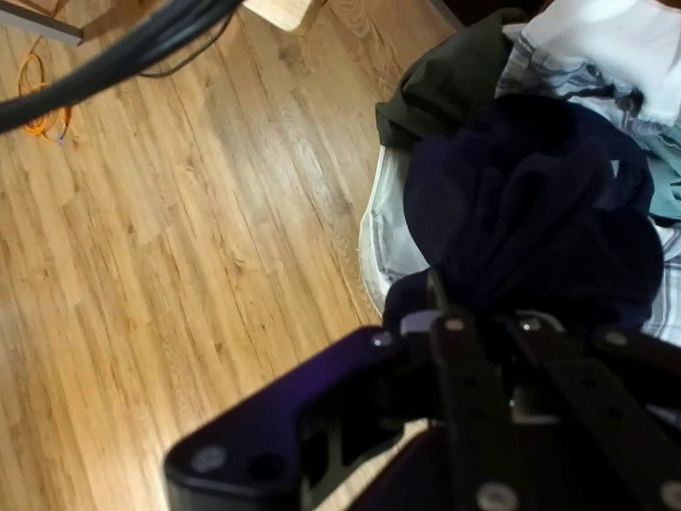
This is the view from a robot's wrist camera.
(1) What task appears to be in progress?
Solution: Handling laundry with a gripper.
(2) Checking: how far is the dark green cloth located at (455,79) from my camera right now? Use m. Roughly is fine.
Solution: 0.4 m
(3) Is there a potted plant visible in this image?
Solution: No, there is not.
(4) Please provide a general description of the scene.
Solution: A dark mechanical gripper extends from the bottom of the view towards a pale container heaped with fabric items in navy, dark green, white, teal and plaid. The floor has a light wood-grain finish. A thick black cable crosses the upper left, where a thin orange cord also lies.
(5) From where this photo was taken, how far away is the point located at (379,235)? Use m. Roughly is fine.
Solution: 0.5 m
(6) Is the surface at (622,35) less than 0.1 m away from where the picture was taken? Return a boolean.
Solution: false
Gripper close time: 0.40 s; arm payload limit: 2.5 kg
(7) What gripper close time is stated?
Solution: 0.40 s
